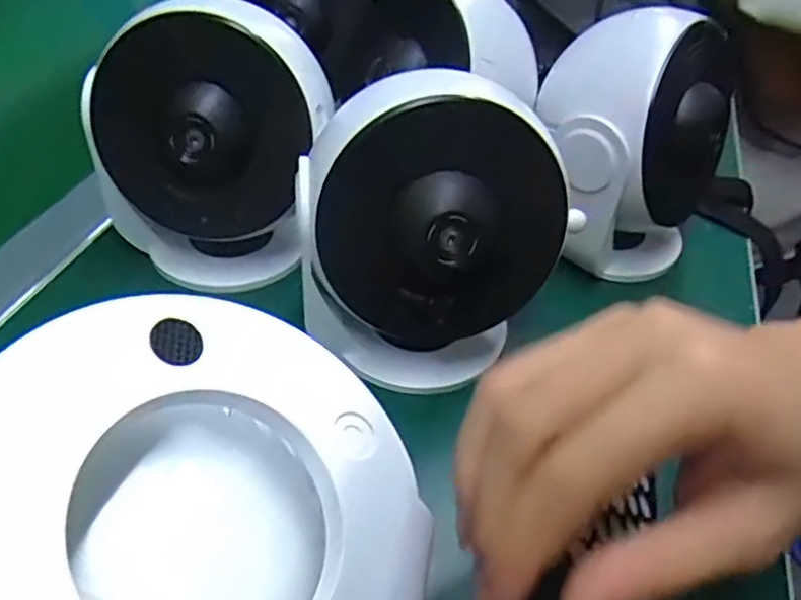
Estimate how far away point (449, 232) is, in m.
0.233
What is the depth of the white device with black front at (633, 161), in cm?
32.7
